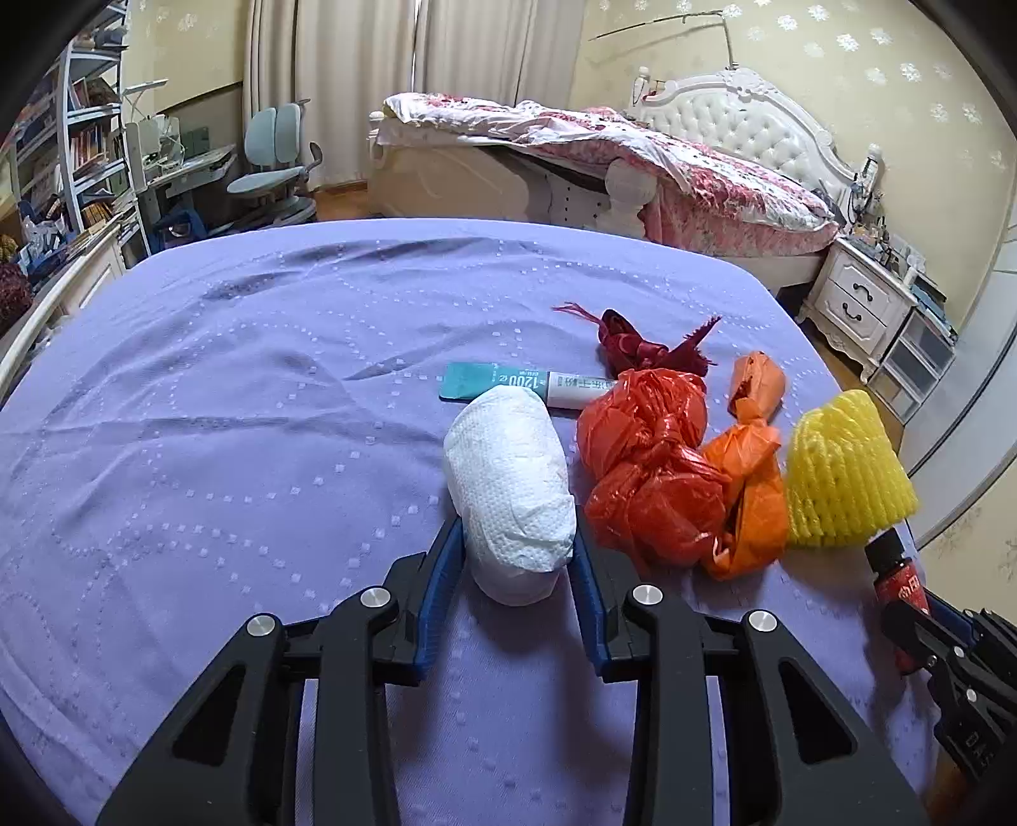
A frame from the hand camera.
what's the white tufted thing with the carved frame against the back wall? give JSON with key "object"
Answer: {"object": "headboard"}
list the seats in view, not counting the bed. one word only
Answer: chair
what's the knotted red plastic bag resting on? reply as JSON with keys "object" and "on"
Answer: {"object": "red plastic bag", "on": "purple cloth"}
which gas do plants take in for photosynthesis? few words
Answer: carbon dioxide
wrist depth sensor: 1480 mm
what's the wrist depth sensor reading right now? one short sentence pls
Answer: The wrist depth sensor reads 1480 mm.
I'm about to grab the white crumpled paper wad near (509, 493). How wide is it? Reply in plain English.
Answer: That'd be about 3.4 centimetres.
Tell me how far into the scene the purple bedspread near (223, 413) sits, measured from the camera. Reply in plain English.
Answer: Depth: 15.5 centimetres.
